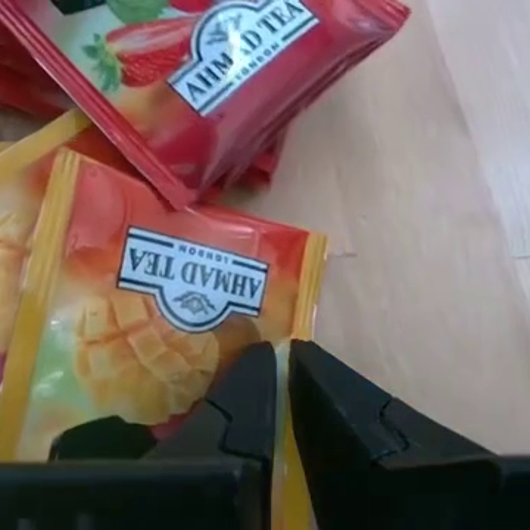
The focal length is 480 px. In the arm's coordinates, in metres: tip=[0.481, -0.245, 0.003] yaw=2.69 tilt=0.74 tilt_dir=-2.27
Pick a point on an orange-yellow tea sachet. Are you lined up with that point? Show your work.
Orange-yellow tea sachet: at (162, 317)
Where the gripper would land if lowered straight down: (276, 354)
Gap right in the picture ≈ -0.027 m
Gap up in the picture ≈ 0.003 m
Picture right, in the arm's axes = (cos(yaw), sin(yaw)) = (cos(2.69), sin(2.69)) = (-0.900, 0.436)
Picture up, in the arm's axes = (-sin(yaw), cos(yaw)) = (-0.436, -0.900)
Move = gap right × picture right + gap up × picture up = -0.027 × (-0.900, 0.436) + 0.003 × (-0.436, -0.900) = (0.023, -0.014) m
New position = tip + move = (0.481, -0.245) + (0.023, -0.014) = (0.504, -0.259) m
Distance to move = √(0.023² + (-0.014)²) = 0.027 m
Lined up (within 0.02 m)? 0.027 ≥ 0.02, so no
